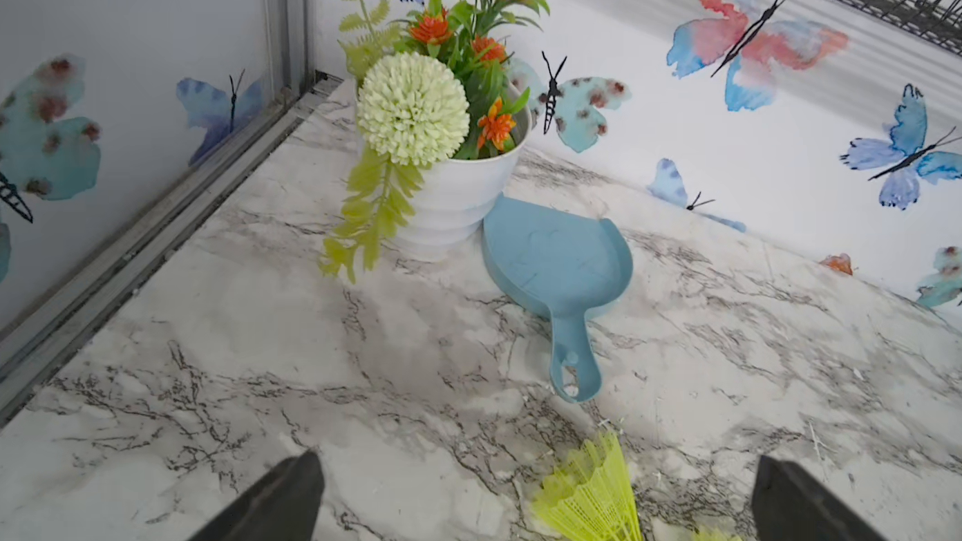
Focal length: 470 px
Measured left/right from the fingertips, the shuttlecock at (x=585, y=497) sits one inch right.
In the wrist camera image, the vertical offset of the shuttlecock at (x=585, y=497) from the gripper's pointing line is six inches down.
